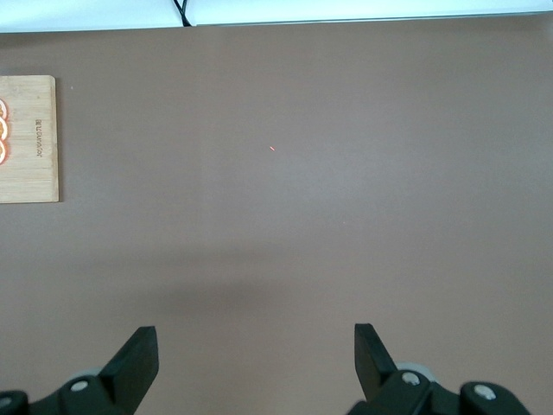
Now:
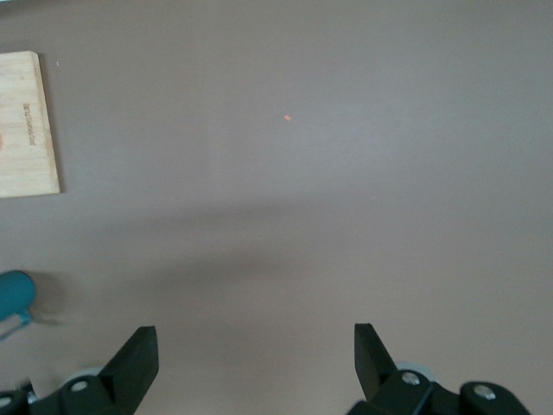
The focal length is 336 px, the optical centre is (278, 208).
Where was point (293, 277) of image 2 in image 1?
[269, 290]
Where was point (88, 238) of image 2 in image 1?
[80, 245]
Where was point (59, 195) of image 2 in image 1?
[57, 204]
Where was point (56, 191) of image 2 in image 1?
[55, 199]
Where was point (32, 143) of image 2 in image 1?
[39, 155]
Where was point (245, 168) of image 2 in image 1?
[232, 189]
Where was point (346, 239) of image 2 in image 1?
[319, 257]
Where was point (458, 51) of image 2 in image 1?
[417, 103]
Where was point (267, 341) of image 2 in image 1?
[241, 351]
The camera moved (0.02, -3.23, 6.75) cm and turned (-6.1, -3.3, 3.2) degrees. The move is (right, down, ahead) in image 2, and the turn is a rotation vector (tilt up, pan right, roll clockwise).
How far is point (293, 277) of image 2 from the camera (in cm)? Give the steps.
In image 1: (269, 290)
Lens distortion: small
With the camera's turn undone = (269, 290) rotated by (6.1, 3.3, -3.2) degrees = (292, 253)
Disparity in y = 253 - 277 = -24 px
Pixels from centre = 253 - 208 = 45 px
Depth = (focal length * move down - pixels from centre * move ahead) / disparity = (336 * (-3.23) - 45 * 6.75) / (-24) = (-1085.28 - 303.75) / (-24) = -1389.03 / (-24) = 57.9 cm
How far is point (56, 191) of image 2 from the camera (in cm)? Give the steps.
In image 1: (55, 199)
Lens distortion: small
With the camera's turn undone = (55, 199) rotated by (6.1, 3.3, -3.2) degrees = (79, 176)
Disparity in x = 79 - 56 = 23 px
Pixels from centre = 79 - 278 = -199 px
Depth = (focal length * move right - pixels from centre * move ahead) / disparity = (336 * 0.02 - (-199) * 6.75) / 23 = (6.72 - (-1343.25)) / 23 = 1349.97 / 23 = 58.7 cm
